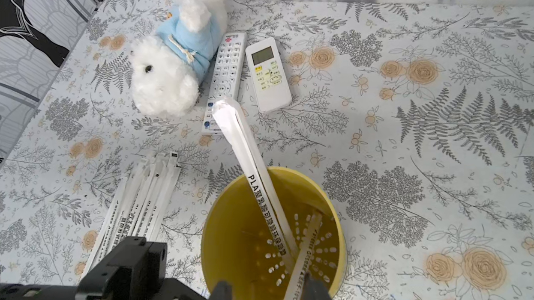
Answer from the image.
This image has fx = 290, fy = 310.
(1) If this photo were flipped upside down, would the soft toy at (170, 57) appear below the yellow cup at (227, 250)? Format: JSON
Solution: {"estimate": "yes"}
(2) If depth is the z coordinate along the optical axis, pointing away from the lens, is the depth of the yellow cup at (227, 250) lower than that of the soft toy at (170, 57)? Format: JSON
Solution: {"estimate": "yes"}
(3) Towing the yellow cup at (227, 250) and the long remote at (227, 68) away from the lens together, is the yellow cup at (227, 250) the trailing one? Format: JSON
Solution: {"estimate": "yes"}
